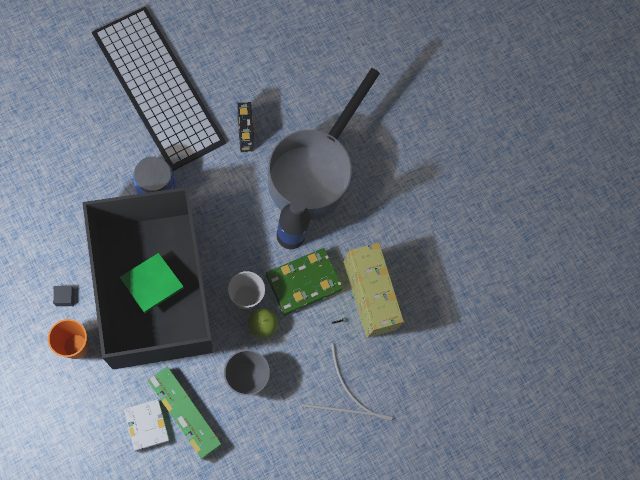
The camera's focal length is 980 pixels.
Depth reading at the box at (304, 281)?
2.00 metres
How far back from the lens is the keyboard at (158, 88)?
2.09 metres
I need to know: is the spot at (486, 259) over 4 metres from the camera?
nope
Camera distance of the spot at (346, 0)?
2.20 metres
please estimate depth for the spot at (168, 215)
2.02 metres
